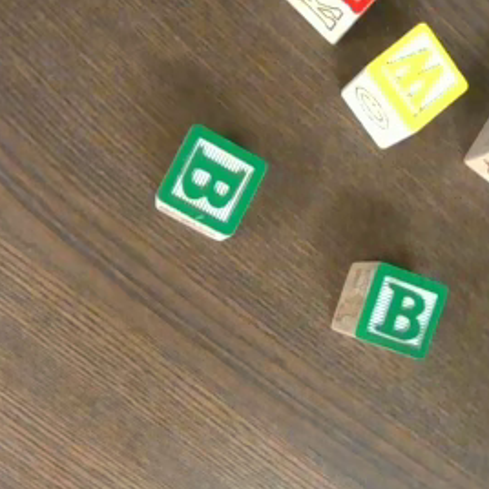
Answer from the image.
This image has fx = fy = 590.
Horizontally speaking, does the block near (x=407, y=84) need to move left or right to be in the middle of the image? Left.
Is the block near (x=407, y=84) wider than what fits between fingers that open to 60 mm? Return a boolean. False
